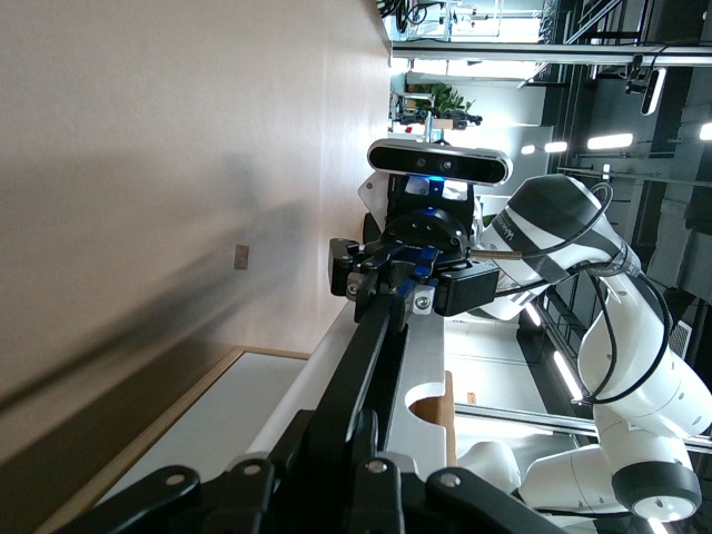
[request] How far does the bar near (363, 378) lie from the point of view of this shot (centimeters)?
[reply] 16.6 cm, roughly.
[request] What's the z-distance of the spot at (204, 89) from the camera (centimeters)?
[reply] It's 32.2 cm away.
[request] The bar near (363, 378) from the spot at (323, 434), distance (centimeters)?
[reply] Somewhere around 3.2 cm.
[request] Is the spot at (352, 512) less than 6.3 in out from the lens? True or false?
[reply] True.
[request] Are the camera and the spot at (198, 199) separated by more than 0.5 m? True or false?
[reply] False.
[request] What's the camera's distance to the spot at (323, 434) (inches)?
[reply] Depth: 5.5 in.
